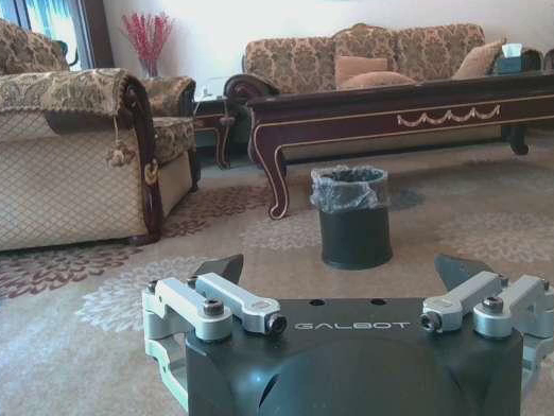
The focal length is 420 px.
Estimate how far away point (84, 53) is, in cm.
321.2
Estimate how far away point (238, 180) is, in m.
2.627
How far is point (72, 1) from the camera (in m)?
3.134
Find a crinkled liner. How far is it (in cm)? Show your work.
Pixel: (342, 188)
Edges: (312, 190), (386, 187)
Size in the image = √((386 − 312)² + (190 − 187)²) = 74 px
Physical size ≈ 22.2 cm
Depth = focal length × physical size / size in the image = 420 × 22.2 / 74 = 126.0 cm
